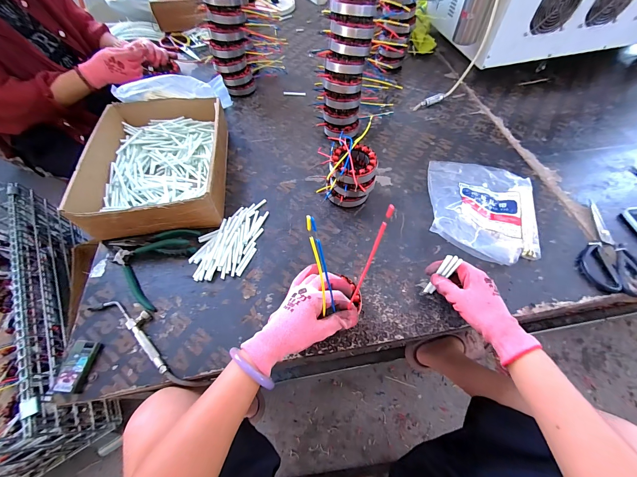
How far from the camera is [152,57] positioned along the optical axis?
74.4 cm

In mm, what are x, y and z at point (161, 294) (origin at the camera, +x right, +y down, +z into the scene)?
(-262, 93, 452)

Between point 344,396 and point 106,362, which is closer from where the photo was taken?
point 106,362

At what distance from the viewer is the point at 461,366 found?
2.095ft

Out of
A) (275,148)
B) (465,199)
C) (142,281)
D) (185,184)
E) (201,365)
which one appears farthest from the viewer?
(275,148)

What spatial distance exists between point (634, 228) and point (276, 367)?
32.95 inches

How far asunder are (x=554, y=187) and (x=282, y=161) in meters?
0.59

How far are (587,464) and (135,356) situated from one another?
550 mm

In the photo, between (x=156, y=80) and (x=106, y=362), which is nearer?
(x=106, y=362)

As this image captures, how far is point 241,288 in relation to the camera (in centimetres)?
45.9

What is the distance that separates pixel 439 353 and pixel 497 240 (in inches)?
14.49

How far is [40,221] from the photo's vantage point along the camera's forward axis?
2.883ft

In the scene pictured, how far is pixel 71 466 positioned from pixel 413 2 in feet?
5.19

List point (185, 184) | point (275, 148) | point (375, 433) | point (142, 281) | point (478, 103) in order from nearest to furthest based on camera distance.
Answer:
point (142, 281), point (185, 184), point (275, 148), point (478, 103), point (375, 433)

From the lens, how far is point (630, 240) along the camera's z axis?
0.48 m

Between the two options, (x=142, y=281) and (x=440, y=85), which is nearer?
(x=142, y=281)

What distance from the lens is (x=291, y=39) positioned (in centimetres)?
93.2

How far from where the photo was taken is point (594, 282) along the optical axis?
17.72 inches

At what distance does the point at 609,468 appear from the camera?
24.6cm

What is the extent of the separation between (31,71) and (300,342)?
0.97 meters

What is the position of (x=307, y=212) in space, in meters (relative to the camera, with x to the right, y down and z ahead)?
(-0.023, -0.052, 0.537)

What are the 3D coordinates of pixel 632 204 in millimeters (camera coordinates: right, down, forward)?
(618, -66, 530)

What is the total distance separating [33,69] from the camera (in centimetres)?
69.4
